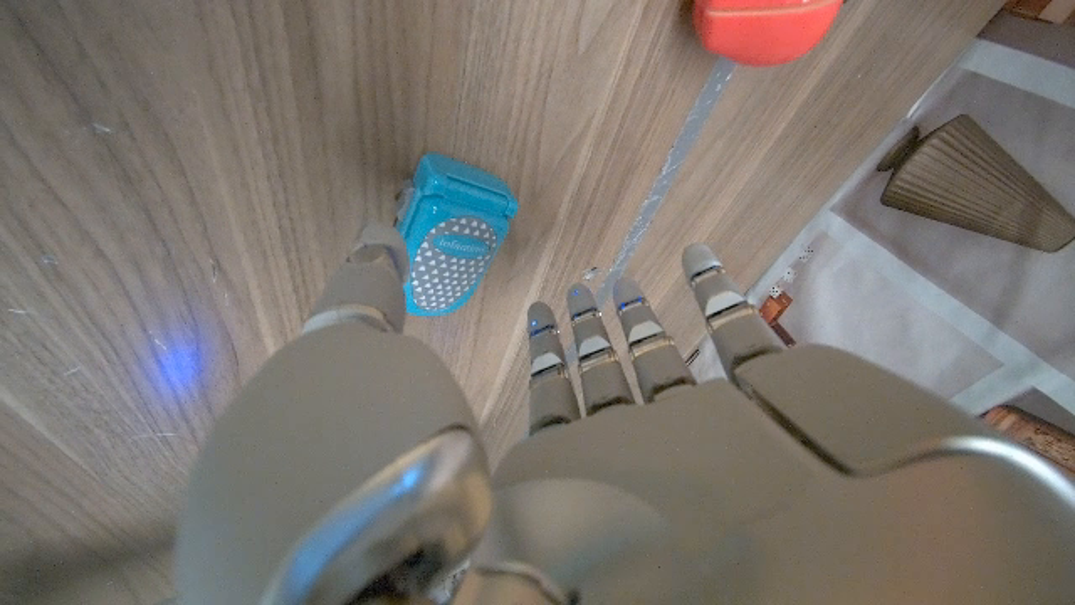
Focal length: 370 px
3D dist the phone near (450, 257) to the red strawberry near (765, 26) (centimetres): 16.7
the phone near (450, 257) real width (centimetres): 4.9
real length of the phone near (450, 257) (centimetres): 8.0
